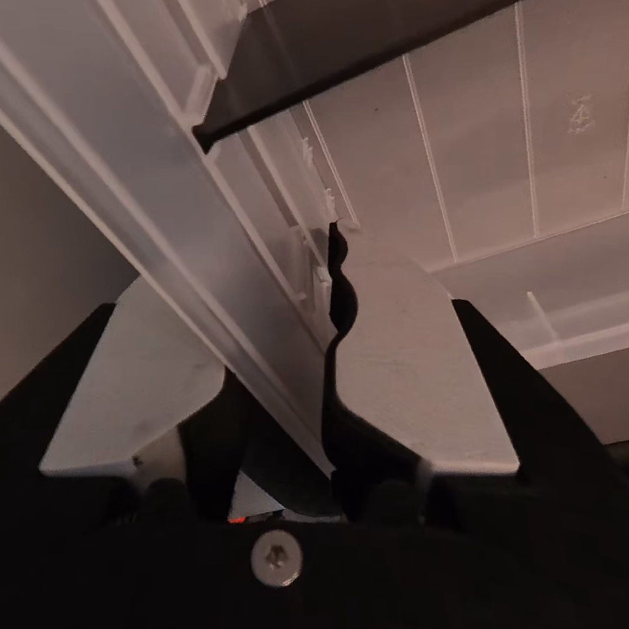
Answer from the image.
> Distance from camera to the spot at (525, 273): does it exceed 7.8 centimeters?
Yes.
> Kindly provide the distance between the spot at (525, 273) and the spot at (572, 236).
approx 2.6 centimeters
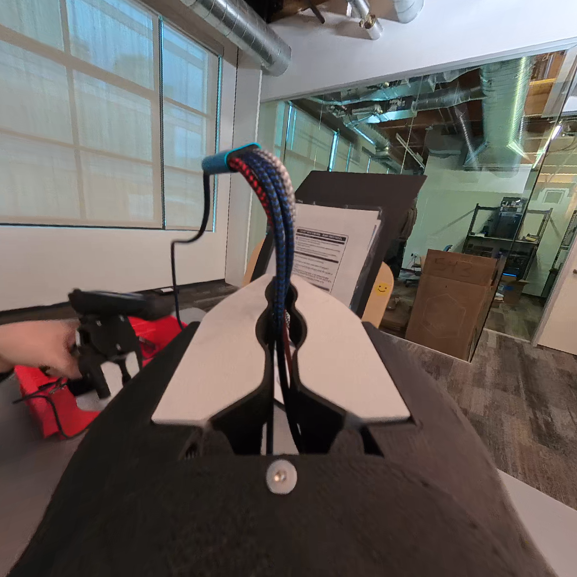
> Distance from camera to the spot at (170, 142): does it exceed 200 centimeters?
Yes.
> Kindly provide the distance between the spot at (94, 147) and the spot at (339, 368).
approx 331.7 centimeters
